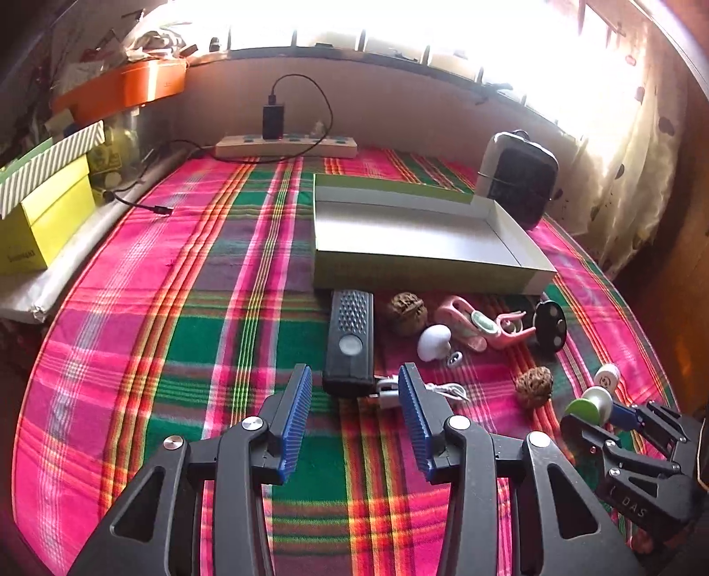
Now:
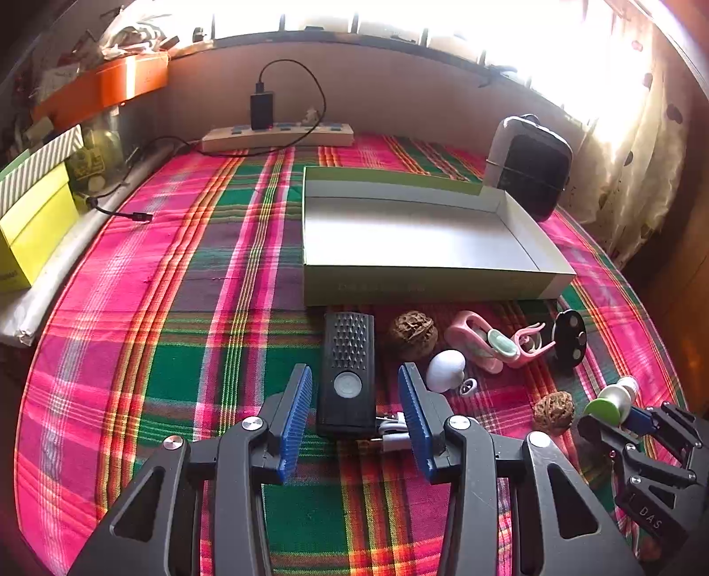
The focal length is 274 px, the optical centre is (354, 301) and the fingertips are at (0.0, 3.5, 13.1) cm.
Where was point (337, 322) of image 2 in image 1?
[342, 297]
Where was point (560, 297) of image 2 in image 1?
[543, 293]
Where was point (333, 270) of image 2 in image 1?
[339, 255]
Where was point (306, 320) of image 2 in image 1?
[315, 299]
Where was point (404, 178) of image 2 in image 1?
[402, 187]
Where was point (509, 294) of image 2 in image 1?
[494, 288]
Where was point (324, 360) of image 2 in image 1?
[330, 329]
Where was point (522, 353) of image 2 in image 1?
[503, 333]
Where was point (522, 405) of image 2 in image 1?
[505, 380]
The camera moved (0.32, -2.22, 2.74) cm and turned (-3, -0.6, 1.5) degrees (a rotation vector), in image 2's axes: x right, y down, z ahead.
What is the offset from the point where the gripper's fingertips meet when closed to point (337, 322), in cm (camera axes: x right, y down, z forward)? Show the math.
Same point in image 1: (342, 297)
Lens distortion: small
Without the rotation = (342, 297) rotated by (3, 0.6, -1.5) degrees = (345, 283)
Parallax in y = 283 - 322 = -39 px
Pixels from centre = 283 - 301 = -18 px
Depth = (focal length * move down - pixels from centre * move ahead) / parallax = (274 * (-2.22) - (-18) * 2.74) / (-39) = (-608.28 - (-49.32)) / (-39) = -558.96 / (-39) = 14.3 cm
Right of the camera = (x - centre x) * depth / focal length = (337 - 354) * 14.3 / 274 = -0.9 cm
Down from the camera = (y - centre y) * depth / focal length = (322 - 301) * 14.3 / 274 = 1.1 cm
From the fingertips = (right, down, depth) - fingertips = (-0.9, 1.1, 14.3) - (0.0, 3.5, 13.1) = (-0.9, -2.4, 1.2) cm
Between the fingers? no
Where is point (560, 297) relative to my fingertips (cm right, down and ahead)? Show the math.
Same point in image 1: (543, 293)
Lens distortion: significant, but it mostly cancels in the depth
Without the rotation = (543, 293) rotated by (3, 0.6, -1.5) degrees = (547, 273)
Parallax in y = 273 - 297 = -24 px
Pixels from centre = 273 - 301 = -28 px
Depth = (focal length * move down - pixels from centre * move ahead) / parallax = (274 * (-2.22) - (-28) * 2.74) / (-24) = (-608.28 - (-76.72)) / (-24) = -531.56 / (-24) = 22.1 cm
Right of the camera ~ 21.0 cm
Down from the camera ~ -0.4 cm
From the fingertips = (right, down, depth) - fingertips = (21.0, -0.4, 22.1) - (0.0, 3.5, 13.1) = (21.0, -3.9, 9.0) cm
Between the fingers? no
